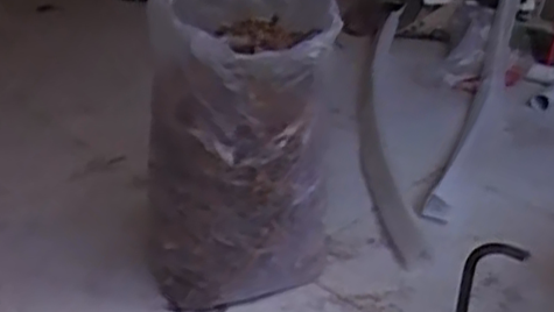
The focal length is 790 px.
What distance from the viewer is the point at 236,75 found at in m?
1.58

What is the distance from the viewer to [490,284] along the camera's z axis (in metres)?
1.99

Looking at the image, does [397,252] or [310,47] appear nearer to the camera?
[310,47]

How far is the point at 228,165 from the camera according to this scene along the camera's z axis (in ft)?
5.64

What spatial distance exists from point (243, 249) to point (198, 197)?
0.16 metres

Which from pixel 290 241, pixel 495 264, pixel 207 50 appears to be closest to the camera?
pixel 207 50

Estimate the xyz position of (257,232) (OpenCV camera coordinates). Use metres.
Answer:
(-0.045, 0.171, 1.769)

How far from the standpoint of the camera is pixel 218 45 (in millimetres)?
1632

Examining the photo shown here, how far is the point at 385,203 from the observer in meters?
2.21

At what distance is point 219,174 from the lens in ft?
5.66

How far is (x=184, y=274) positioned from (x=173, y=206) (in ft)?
0.54

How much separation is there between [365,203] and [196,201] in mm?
672

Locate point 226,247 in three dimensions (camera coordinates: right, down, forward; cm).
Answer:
(-11.1, 20.3, 174.3)

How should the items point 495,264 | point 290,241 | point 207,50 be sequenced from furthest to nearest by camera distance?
1. point 495,264
2. point 290,241
3. point 207,50

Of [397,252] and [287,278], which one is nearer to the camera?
[287,278]

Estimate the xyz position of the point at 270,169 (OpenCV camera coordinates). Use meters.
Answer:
(-0.016, 0.029, 1.719)

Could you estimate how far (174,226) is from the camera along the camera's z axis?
5.903 ft

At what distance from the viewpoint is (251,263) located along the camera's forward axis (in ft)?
5.82

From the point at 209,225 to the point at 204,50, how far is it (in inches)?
15.05

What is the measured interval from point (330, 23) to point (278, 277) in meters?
0.59

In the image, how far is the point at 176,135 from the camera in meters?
1.68

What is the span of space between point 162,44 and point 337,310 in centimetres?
76.9

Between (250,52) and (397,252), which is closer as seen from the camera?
(250,52)
